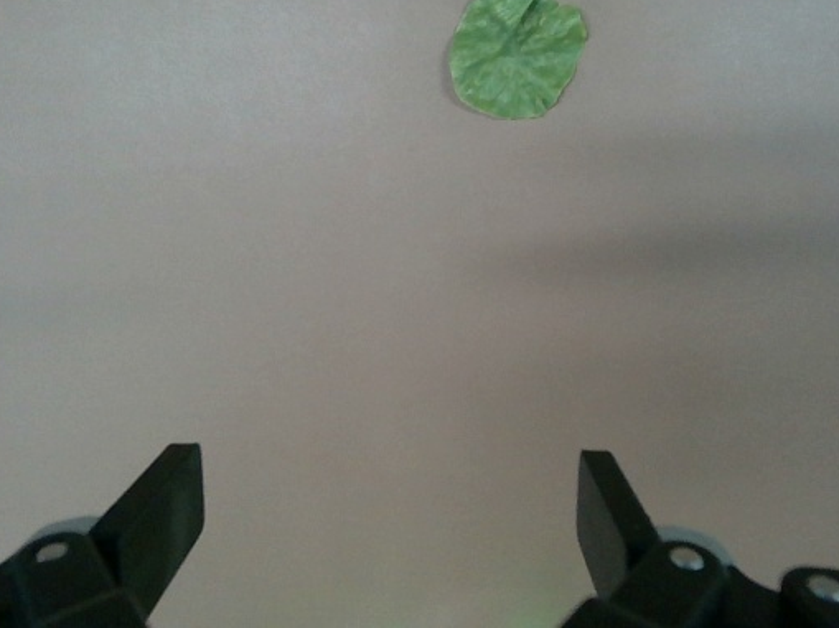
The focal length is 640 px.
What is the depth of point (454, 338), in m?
0.590
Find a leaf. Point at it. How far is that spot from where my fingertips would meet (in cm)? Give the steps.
Where the fingertips would meet: at (392, 481), depth ~ 16.4 cm
Leaf: at (516, 50), depth ~ 52.8 cm
Ahead = object depth - fingertip depth = 52.8 - 16.4 = 36.4 cm
Right of the fingertips ~ 8.0 cm
Down from the fingertips ~ -21.9 cm
Distance = sqrt(ahead**2 + right**2 + down**2) = sqrt(36.4**2 + 8.0**2 + (-21.9)**2) = 43.2 cm
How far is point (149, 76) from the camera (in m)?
0.547
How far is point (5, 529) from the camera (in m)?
0.647
